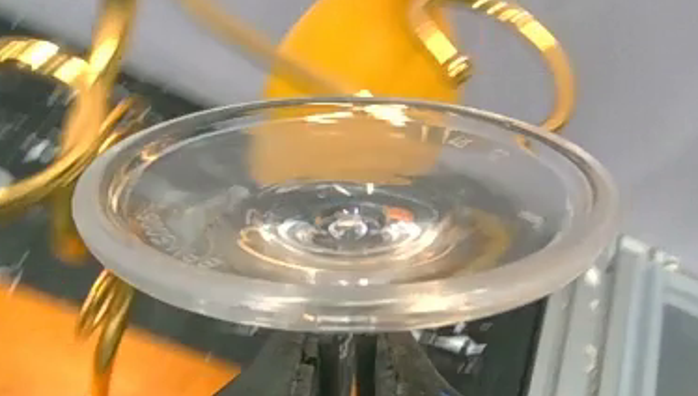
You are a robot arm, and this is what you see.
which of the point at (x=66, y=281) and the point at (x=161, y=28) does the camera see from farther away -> The point at (x=161, y=28).
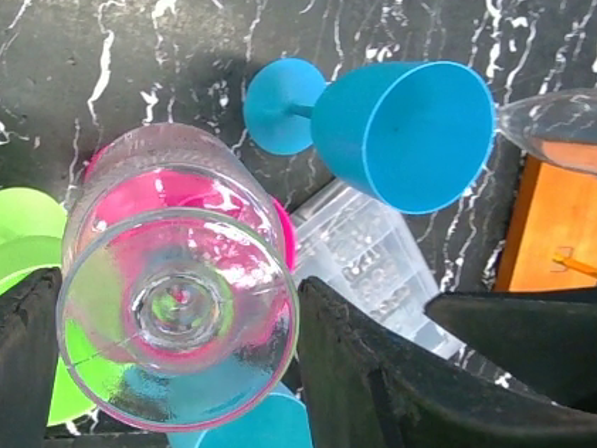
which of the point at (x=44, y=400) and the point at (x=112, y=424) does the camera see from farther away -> The point at (x=112, y=424).
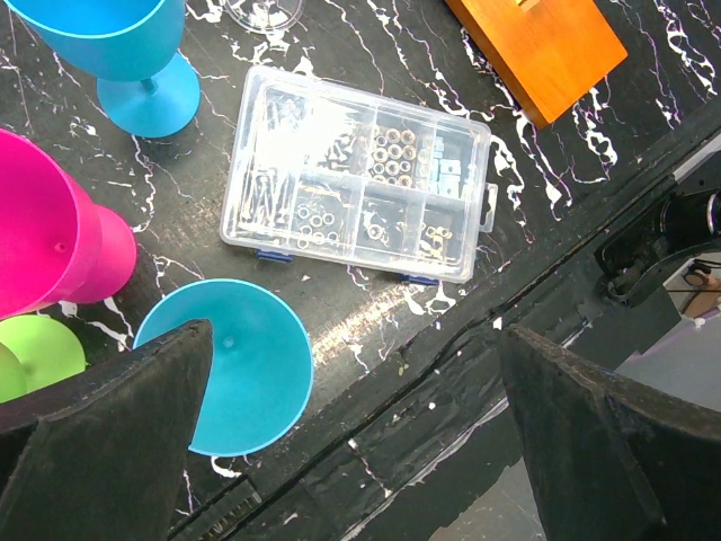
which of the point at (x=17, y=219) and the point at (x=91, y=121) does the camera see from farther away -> The point at (x=91, y=121).
